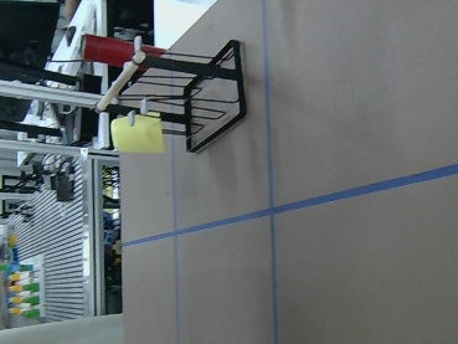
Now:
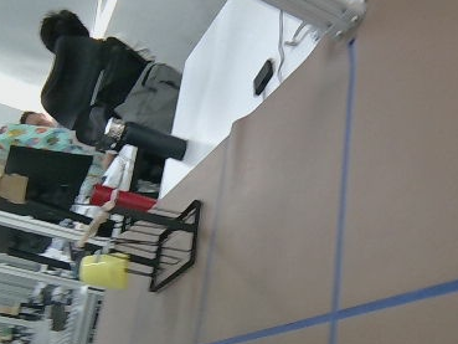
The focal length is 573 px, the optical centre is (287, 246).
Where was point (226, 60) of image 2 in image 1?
out of view
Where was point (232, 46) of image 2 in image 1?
out of view
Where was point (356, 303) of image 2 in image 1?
out of view
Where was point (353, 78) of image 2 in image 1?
out of view
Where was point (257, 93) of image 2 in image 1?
out of view
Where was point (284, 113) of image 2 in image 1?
out of view
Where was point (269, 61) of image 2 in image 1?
out of view
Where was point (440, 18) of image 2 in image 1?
out of view
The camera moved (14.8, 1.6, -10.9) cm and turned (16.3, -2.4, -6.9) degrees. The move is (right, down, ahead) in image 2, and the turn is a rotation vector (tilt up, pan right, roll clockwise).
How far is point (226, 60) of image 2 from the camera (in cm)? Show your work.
In image 1: out of view, so can't triangulate
Depth ~ 128.6 cm
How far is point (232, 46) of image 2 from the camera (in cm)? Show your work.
In image 1: out of view, so can't triangulate
Depth ~ 127.2 cm
